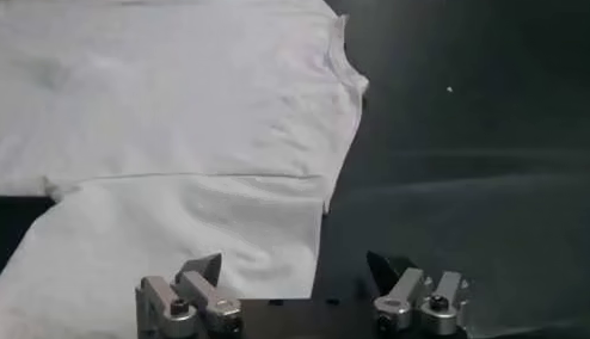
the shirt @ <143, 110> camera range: 38.5 cm
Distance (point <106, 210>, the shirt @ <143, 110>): 13.8 cm
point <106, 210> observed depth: 28.0 cm
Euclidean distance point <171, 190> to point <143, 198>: 2.0 cm
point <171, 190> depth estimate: 29.1 cm
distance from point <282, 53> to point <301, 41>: 3.7 cm
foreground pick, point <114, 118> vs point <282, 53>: Point <114, 118>
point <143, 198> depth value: 28.5 cm
